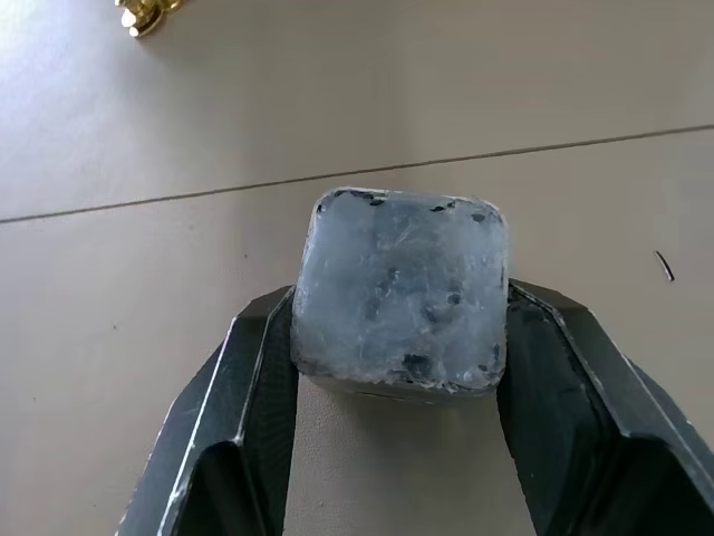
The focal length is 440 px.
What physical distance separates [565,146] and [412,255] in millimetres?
69

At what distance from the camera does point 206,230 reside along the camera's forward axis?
0.13 m

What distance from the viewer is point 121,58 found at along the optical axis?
0.17 metres

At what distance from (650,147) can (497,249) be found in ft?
0.24

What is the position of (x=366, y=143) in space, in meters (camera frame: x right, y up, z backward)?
(0.004, 0.037, -0.132)

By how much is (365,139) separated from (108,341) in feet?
0.30

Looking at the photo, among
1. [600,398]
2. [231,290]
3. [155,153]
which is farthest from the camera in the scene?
[155,153]

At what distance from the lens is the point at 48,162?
0.487 ft

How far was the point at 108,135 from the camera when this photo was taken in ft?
0.49

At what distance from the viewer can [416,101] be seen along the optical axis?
13.6 centimetres

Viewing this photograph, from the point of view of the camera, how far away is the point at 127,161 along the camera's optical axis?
0.474ft

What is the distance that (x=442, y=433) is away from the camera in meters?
0.09

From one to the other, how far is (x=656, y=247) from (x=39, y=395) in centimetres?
15.9

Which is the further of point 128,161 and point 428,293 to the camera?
point 128,161

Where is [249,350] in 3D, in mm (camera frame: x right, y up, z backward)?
(-16, -13, -70)

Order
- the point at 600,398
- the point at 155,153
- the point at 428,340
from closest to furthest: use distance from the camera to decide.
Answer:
the point at 600,398 → the point at 428,340 → the point at 155,153

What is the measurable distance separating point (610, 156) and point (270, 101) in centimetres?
10.4

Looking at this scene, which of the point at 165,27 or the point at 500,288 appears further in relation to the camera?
the point at 165,27

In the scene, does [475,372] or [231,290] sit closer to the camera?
[475,372]

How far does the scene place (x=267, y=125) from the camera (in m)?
0.14

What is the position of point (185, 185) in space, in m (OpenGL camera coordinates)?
(-0.052, 0.025, -0.137)

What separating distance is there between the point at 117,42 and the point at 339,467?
0.18 metres

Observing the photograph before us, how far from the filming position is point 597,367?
6.2 centimetres
